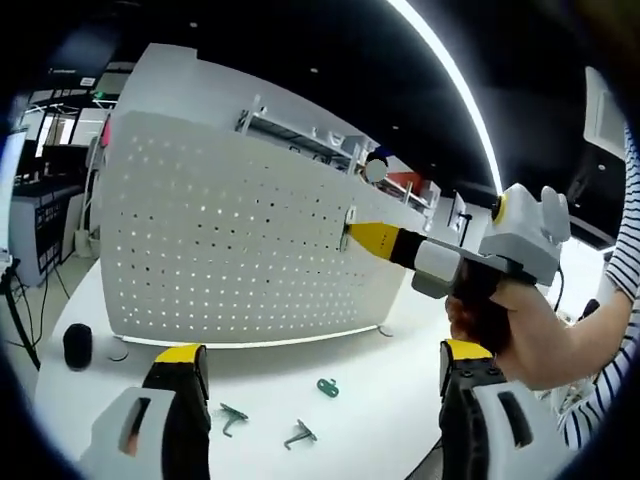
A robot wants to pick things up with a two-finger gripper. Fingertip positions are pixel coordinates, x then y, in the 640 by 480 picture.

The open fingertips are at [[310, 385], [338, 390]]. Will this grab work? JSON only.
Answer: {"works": false, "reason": "slips"}

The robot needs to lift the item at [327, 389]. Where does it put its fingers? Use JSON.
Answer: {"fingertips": [[308, 377], [345, 401]]}

